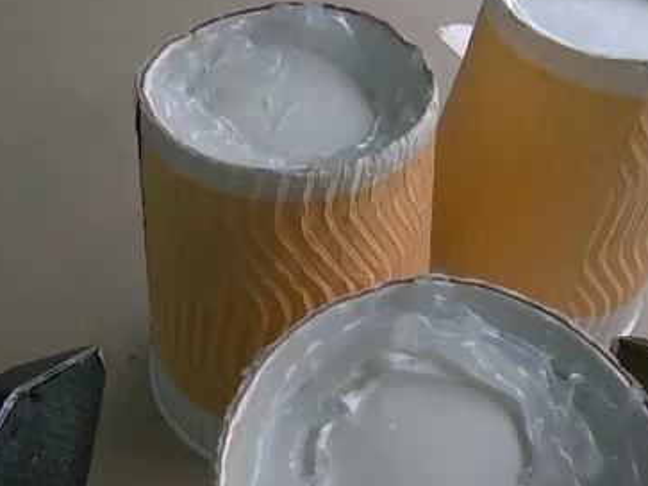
Need the farther of the spot at pixel (227, 172) and the spot at pixel (547, 0) from the camera.
the spot at pixel (547, 0)
Need the farther of the spot at pixel (504, 50) and the spot at pixel (536, 310) from the camera.
the spot at pixel (504, 50)
Need the farther of the spot at pixel (631, 320) and the spot at pixel (63, 361) from the camera.
the spot at pixel (631, 320)
